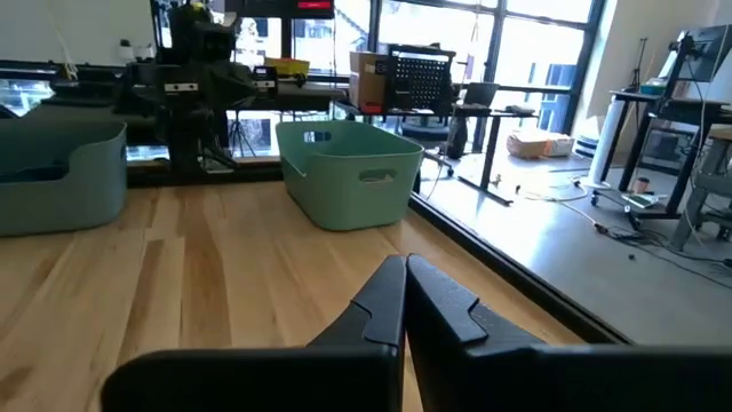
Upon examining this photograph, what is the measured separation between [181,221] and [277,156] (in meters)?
0.357

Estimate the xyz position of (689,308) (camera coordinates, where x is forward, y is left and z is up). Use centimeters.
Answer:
(196.7, -169.1, -54.9)

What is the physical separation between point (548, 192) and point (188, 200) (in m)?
3.589

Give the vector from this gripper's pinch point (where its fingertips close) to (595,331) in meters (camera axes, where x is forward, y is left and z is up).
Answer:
(0.251, -0.207, -0.104)

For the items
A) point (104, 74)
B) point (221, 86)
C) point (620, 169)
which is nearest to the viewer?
point (221, 86)

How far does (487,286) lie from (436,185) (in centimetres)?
320.5

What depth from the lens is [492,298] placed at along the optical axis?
0.423m

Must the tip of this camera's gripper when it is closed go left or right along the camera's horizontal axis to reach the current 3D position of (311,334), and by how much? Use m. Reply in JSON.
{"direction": "left", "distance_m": 0.068}

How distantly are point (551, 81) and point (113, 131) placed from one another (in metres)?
5.296

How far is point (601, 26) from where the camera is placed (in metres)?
4.702

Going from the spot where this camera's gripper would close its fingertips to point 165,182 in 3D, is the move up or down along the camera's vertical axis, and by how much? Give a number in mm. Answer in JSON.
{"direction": "up", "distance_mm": 61}

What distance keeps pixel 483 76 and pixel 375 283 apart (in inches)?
185.55

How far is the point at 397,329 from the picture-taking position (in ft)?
0.208

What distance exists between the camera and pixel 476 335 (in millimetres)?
61

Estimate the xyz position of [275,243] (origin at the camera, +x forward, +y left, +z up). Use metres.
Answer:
(0.503, 0.133, -0.050)

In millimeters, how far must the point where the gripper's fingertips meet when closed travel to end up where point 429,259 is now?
393

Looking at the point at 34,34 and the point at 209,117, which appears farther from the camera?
the point at 34,34

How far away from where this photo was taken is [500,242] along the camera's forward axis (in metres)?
2.546

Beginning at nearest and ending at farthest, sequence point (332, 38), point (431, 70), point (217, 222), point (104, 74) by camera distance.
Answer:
point (217, 222), point (104, 74), point (431, 70), point (332, 38)

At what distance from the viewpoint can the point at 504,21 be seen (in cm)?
421.1

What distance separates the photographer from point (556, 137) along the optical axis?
4799 mm

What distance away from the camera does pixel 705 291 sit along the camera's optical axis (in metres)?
2.136

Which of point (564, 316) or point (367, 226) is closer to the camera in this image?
point (564, 316)

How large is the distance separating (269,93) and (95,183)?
28.1 centimetres

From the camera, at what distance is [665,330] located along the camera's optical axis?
1782mm

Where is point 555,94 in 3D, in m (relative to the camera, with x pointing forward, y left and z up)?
(5.018, -2.475, 1.515)

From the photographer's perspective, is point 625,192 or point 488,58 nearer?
point 625,192
